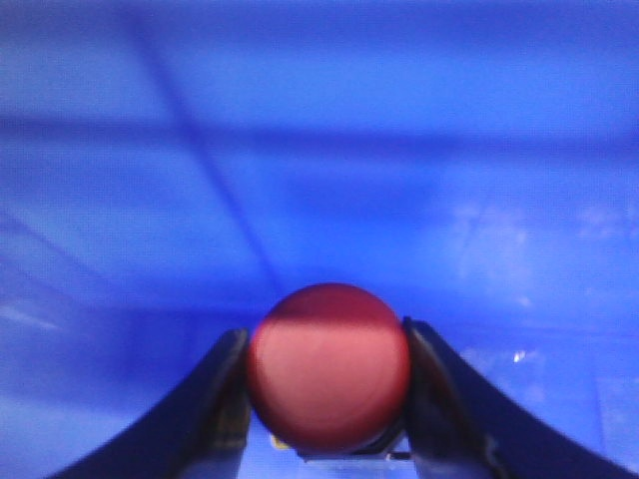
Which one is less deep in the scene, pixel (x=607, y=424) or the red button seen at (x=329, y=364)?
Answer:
The red button seen at (x=329, y=364) is closest.
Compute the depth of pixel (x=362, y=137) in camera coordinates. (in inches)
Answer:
Around 3.0in.
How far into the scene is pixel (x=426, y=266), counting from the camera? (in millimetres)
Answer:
Somewhere near 121mm.
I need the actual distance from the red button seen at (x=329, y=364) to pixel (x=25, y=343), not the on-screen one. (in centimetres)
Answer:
Just about 14.5cm.
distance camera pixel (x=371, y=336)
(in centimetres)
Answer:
The camera is 9.9cm from pixel (x=371, y=336).
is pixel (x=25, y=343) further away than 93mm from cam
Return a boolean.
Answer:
true
